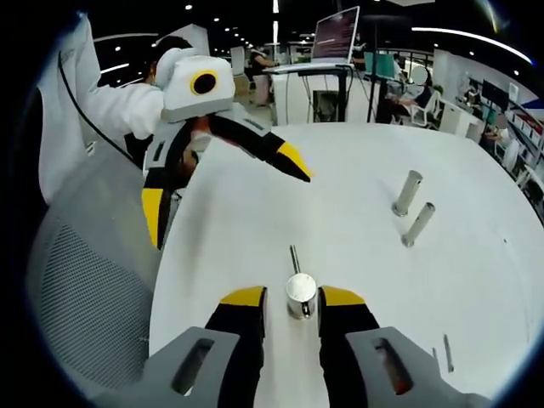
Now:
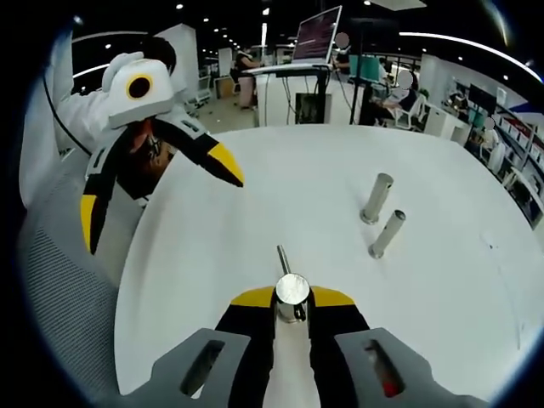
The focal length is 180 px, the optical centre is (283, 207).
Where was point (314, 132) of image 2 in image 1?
[341, 130]
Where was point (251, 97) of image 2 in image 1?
[267, 95]
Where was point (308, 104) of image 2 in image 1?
[326, 102]
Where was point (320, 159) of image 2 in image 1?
[351, 156]
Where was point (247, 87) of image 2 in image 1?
[263, 85]
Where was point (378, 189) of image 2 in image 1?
[409, 185]
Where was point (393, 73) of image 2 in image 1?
[406, 69]
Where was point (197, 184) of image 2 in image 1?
[235, 179]
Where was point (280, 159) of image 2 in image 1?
[313, 156]
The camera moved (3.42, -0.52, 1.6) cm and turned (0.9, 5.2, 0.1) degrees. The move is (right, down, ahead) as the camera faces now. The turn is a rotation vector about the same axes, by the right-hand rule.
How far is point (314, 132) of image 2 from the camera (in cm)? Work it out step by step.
Match in image 1: (341, 130)
Lens distortion: too large to triangulate
Estimated depth ≈ 42.3 cm
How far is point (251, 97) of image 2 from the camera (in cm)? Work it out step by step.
Match in image 1: (267, 95)
Lens distortion: too large to triangulate
Estimated depth ≈ 288.3 cm
